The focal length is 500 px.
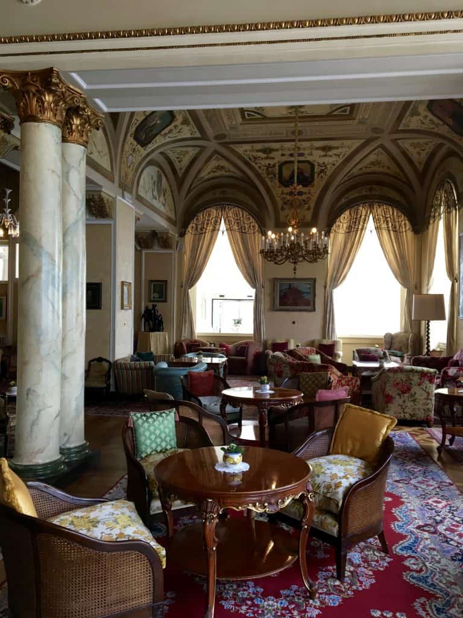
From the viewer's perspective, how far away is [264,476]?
115 inches

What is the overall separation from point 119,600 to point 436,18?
4752 mm

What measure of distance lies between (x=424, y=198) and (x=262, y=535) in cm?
1148

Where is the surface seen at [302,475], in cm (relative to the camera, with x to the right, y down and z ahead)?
(42, 97, 293)

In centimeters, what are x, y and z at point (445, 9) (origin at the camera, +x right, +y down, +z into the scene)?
(177, -248, 416)

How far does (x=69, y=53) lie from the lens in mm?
4641

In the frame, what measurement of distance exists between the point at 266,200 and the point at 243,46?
9.23 m

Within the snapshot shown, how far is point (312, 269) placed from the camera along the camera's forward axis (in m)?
13.6

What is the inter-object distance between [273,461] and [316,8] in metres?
3.70

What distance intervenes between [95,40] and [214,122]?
19.8 feet

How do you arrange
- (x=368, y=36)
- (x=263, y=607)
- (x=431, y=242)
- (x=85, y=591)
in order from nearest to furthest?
(x=85, y=591)
(x=263, y=607)
(x=368, y=36)
(x=431, y=242)

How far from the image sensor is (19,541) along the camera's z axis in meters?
2.26

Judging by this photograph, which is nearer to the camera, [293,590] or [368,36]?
[293,590]

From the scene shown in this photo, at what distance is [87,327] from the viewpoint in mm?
9305

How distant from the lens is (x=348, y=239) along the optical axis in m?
13.7

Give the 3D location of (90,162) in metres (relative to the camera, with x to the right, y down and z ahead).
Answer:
(-2.26, -2.34, 8.02)

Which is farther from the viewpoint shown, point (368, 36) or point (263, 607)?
point (368, 36)

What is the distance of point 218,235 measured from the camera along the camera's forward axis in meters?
14.5

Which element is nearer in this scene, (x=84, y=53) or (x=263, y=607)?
(x=263, y=607)

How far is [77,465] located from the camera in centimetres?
505

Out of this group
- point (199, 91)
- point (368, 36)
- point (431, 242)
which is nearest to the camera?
point (368, 36)

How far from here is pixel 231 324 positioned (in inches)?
582

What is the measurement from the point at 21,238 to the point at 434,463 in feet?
16.2
